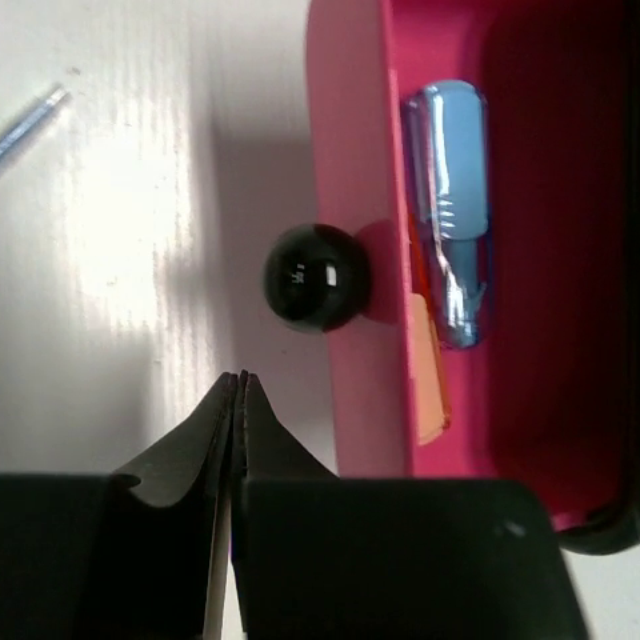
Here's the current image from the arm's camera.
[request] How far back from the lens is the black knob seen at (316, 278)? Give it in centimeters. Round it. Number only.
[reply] 13
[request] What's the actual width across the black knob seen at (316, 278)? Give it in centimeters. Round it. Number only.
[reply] 3
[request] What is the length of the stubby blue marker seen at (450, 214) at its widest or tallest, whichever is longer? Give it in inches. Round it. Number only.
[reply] 3
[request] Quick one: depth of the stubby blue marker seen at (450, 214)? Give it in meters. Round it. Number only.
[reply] 0.16
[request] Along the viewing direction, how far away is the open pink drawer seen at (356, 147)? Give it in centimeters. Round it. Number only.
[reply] 14
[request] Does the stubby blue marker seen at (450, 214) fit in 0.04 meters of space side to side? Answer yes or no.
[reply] yes
